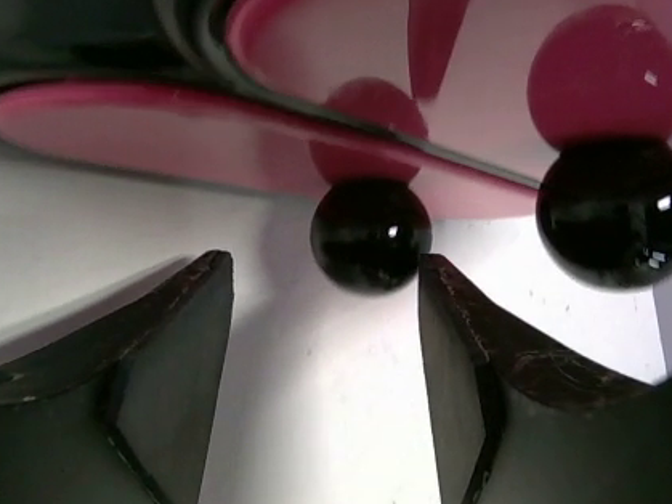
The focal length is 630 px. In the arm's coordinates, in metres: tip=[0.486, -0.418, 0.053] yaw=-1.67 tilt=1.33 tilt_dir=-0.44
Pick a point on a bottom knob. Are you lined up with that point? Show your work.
Bottom knob: pixel (371, 235)
Spot straight below the gripper: (323, 266)
Offset right in the image ≈ 0.001 m
Offset up in the image ≈ 0.006 m
Image right, in the arm's axes = (cos(yaw), sin(yaw)) = (cos(-1.67), sin(-1.67)) = (-0.099, -0.995)
Image up, in the arm's axes = (-sin(yaw), cos(yaw)) = (0.995, -0.099)
Move = offset right · image right + offset up · image up = 0.001 · (-0.099, -0.995) + 0.006 · (0.995, -0.099) = (0.006, -0.002) m
Target = tip + move = (0.486, -0.418) + (0.006, -0.002) = (0.492, -0.420) m
Length of the move = √(0.006² + (-0.002)²) = 0.006 m
Lined up (within 0.02 m)? 0.006 < 0.02, so yes
